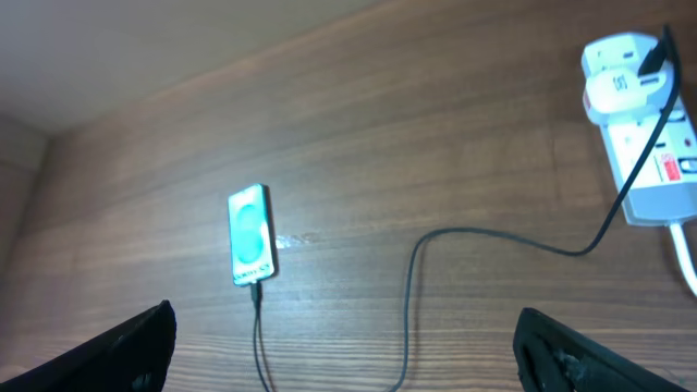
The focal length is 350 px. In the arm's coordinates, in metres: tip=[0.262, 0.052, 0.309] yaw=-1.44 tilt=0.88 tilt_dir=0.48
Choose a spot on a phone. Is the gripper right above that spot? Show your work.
Phone: at (253, 239)
Where the gripper would land: (464, 333)
Gap right in the image ≈ -0.284 m
Gap up in the image ≈ 0.130 m
Image right, in the arm's axes = (cos(yaw), sin(yaw)) = (cos(-1.44), sin(-1.44)) = (0.130, -0.991)
Image up, in the arm's axes = (-sin(yaw), cos(yaw)) = (0.991, 0.130)
Move = gap right * image right + gap up * image up = -0.284 * (0.130, -0.991) + 0.130 * (0.991, 0.130) = (0.092, 0.298) m
Target = tip + move = (0.262, 0.052) + (0.092, 0.298) = (0.354, 0.350) m
Distance to move = sqrt(0.092^2 + 0.298^2) = 0.312 m
Lined up (within 0.02 m)? 0.312 >= 0.02, so no
